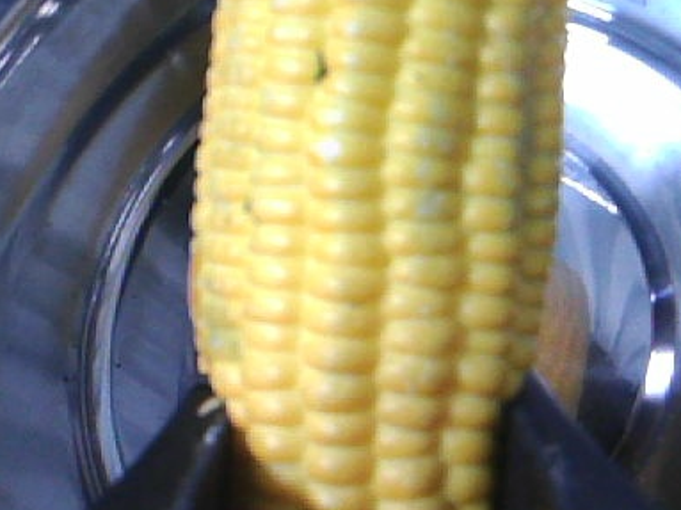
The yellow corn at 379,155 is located 1.8 in from the end effector's fingertips.
